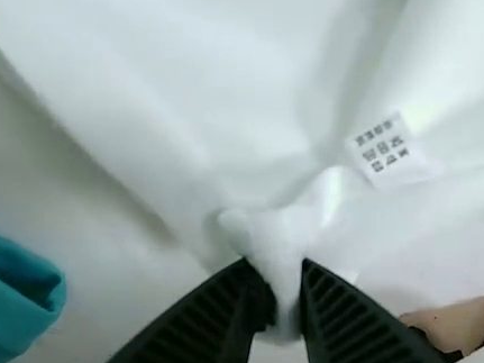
From the camera's view, relative to the small sewn label, the teal cloth at (x=8, y=295) is on the left.
Considering only the image's vertical axis, the way the teal cloth at (x=8, y=295) lies from the small sewn label is down.
